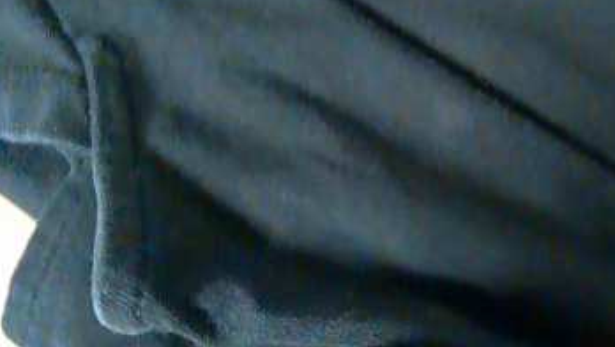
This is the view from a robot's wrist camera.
Input: More than 5.5 inches between the camera and the spot at 417,142?
Output: No.
Input: Is it the case that the spot at 511,172 lies farther from the camera than the spot at 197,119?
Output: No.
Input: Give me the depth of the spot at 287,98. [inches] Just the number.
Output: 4.4
Input: I'd like the distance from the camera to the spot at 60,186. [inches] Just the number.
Output: 5.2
Input: Guess how far the spot at 227,172 is from the lens. [inches] Just the number.
Output: 4.6
